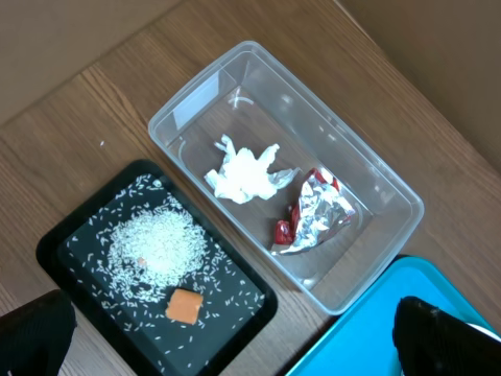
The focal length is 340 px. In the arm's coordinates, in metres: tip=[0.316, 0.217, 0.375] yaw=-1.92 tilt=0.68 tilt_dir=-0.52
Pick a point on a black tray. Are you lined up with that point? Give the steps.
Black tray: at (223, 333)
Going straight down, the gripper lands at: (195, 270)
Offset right in the picture ≈ 0.040 m
Offset up in the picture ≈ -0.083 m
Picture right, in the arm's axes = (cos(yaw), sin(yaw)) = (cos(-1.92), sin(-1.92)) = (-0.342, -0.940)
Picture up, in the arm's axes = (-sin(yaw), cos(yaw)) = (0.940, -0.342)
Move = offset right · picture right + offset up · picture up = 0.040 · (-0.342, -0.940) + (-0.083) · (0.940, -0.342) = (-0.092, -0.009) m
Target = tip + move = (0.316, 0.217) + (-0.092, -0.009) = (0.224, 0.208) m
Length of the move = √((-0.092)² + (-0.009)²) = 0.092 m
Lined up (within 0.02 m)? 0.092 ≥ 0.02, so no
